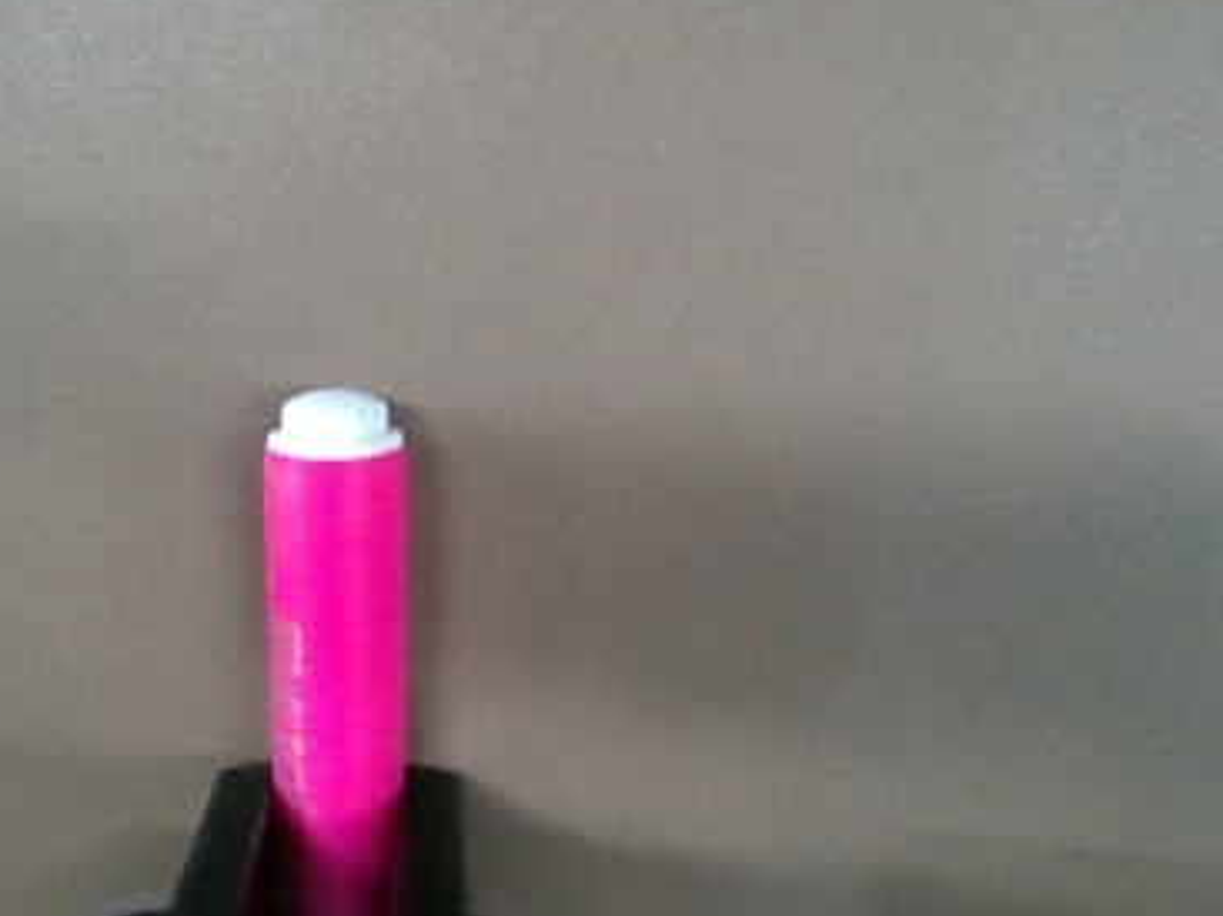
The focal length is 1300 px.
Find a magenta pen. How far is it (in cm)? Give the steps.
Pixel: (339, 466)
Endpoints: (275, 785), (399, 785)
Span in pixels = 399 − 275 = 124 px
Physical span ≈ 1.4 cm
Distance from the camera = focal length × physical span ÷ span in pixels = 1300 × 1.4 ÷ 124 = 14.7 cm
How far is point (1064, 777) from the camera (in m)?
0.153
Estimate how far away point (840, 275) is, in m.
0.148
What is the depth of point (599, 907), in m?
0.158
